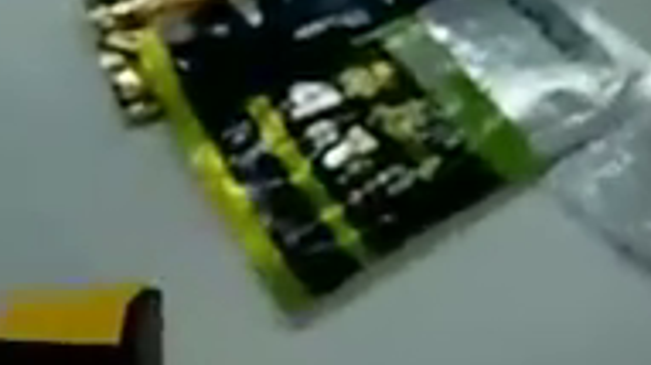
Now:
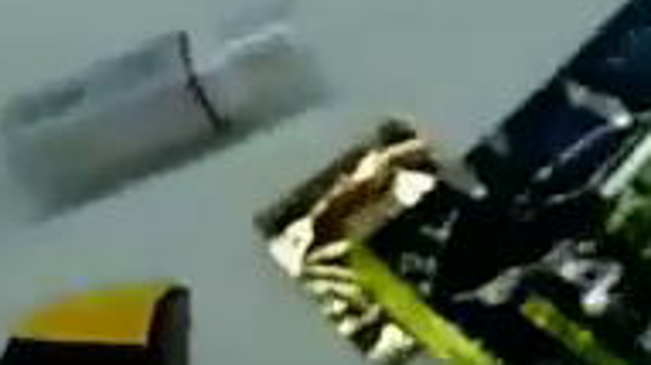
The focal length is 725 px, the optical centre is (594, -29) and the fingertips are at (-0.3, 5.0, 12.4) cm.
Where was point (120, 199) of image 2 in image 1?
out of view
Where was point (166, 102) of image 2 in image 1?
out of view
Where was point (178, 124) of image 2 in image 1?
out of view
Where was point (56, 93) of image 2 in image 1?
out of view
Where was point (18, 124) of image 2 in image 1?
out of view
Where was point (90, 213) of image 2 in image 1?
out of view
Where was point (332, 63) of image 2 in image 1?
out of view
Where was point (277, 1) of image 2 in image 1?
out of view
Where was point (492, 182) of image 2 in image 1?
[268, 15]
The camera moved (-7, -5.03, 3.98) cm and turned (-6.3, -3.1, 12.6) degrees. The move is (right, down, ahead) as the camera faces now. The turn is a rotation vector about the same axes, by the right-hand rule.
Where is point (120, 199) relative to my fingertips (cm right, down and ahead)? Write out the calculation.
Match in image 1: out of view, so can't triangulate
Estimated depth: about 20.0 cm
Right of the camera: about -16.2 cm
Down from the camera: about 7.8 cm
From the fingertips = (right, down, depth) - fingertips = (-16.2, 7.8, 20.0) - (-0.3, 5.0, 12.4) = (-15.9, 2.8, 7.6) cm
Between the fingers? no
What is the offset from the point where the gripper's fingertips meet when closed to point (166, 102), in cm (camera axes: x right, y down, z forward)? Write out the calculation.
Match in image 1: out of view, so can't triangulate
Estimated depth: about 20.6 cm
Right of the camera: about -14.1 cm
Down from the camera: about 4.3 cm
From the fingertips = (right, down, depth) - fingertips = (-14.1, 4.3, 20.6) - (-0.3, 5.0, 12.4) = (-13.8, -0.7, 8.2) cm
Between the fingers? no
